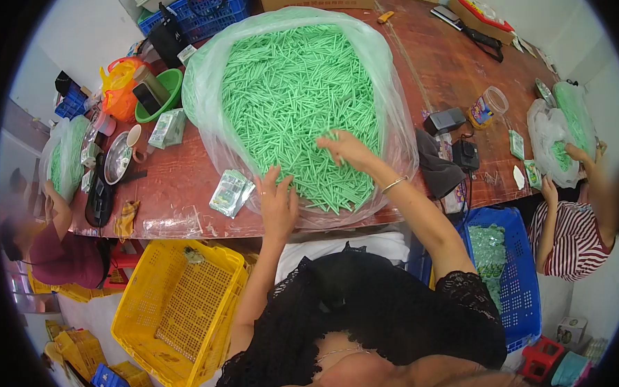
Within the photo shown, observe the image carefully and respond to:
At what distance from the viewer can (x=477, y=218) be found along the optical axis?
2.209ft

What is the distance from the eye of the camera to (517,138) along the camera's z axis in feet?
1.601

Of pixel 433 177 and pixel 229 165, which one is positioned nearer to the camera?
pixel 433 177

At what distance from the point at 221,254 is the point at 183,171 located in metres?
0.316

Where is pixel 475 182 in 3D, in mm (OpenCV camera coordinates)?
(494, -33, 490)

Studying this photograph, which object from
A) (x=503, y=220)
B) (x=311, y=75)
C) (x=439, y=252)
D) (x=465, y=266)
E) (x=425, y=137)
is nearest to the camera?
(x=465, y=266)

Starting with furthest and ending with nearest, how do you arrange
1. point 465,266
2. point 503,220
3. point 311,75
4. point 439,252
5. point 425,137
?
point 503,220, point 311,75, point 425,137, point 439,252, point 465,266

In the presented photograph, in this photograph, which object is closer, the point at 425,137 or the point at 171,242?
the point at 425,137

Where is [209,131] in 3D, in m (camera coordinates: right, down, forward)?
(-0.251, -0.154, 0.473)

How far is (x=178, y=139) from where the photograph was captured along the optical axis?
1.893ft

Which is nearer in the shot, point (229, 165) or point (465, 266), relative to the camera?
point (465, 266)

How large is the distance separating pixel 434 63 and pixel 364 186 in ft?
1.911

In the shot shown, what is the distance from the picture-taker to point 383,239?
1.925ft

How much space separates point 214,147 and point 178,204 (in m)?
0.213

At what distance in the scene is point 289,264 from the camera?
1.860 ft

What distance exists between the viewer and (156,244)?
685 mm

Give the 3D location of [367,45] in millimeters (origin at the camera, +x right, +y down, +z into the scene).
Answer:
(139, -370, 422)

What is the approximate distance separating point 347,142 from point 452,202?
13.52 inches

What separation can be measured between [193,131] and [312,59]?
43.1 centimetres

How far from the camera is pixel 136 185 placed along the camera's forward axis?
0.581m

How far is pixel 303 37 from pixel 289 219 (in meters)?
0.506

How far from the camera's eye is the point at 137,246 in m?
1.128

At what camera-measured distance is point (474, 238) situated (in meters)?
0.698
